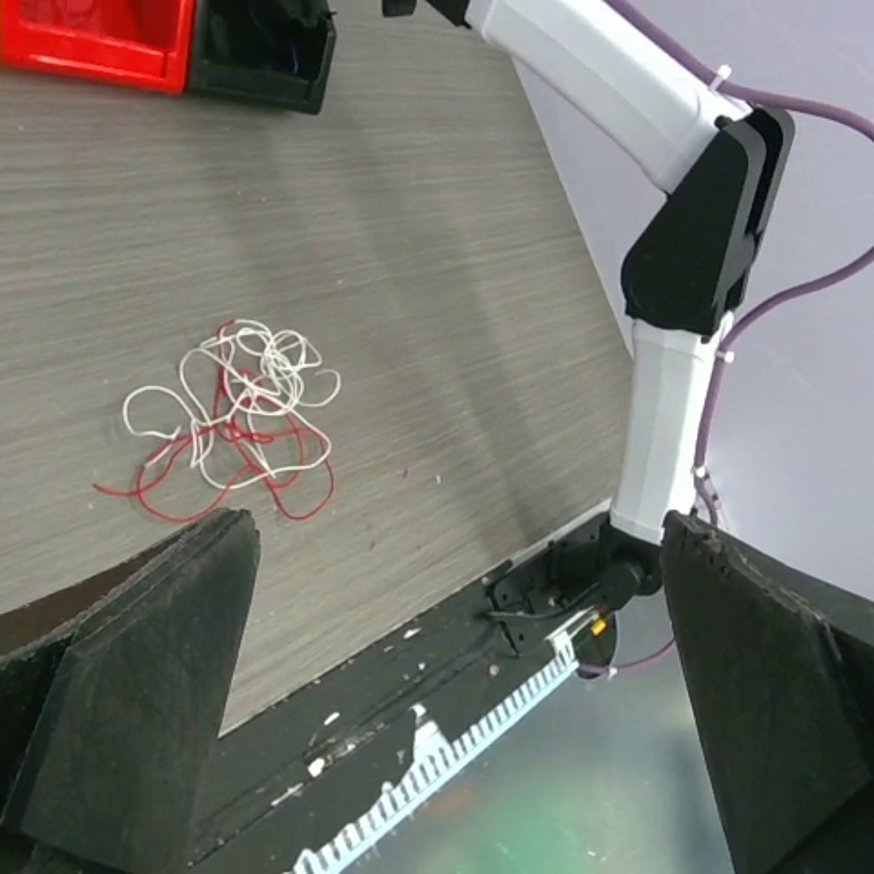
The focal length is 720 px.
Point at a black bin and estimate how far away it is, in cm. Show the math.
Location: (259, 50)
Edge pixels: (194, 42), (331, 59)
Span in the image = √((331 − 194)² + (59 − 42)²) = 138 px
Physical span ≈ 11.4 cm
Distance = focal length × physical span / span in the image = 720 × 11.4 / 138 = 59.5 cm
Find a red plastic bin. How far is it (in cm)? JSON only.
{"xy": [133, 44], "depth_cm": 50.8}
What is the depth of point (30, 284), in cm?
46.6
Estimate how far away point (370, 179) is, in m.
0.679
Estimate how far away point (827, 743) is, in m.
0.082
